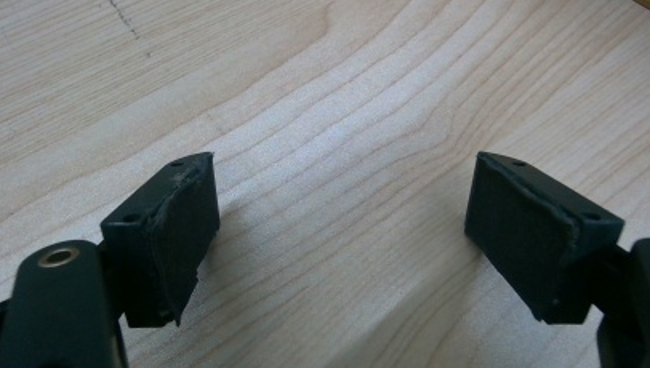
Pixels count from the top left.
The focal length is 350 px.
Q: Hey, which is nearer the camera, the spot at pixel (391, 330) or the spot at pixel (593, 56)?
A: The spot at pixel (391, 330)
Q: What's the camera's distance to the spot at pixel (176, 55)?
A: 5.0 in
Q: Can you tell if the spot at pixel (136, 221) is closer to the camera than the spot at pixel (253, 60)? Return a boolean.
A: True
Q: What's the camera depth reading for the spot at pixel (295, 101)?
A: 4.7 in
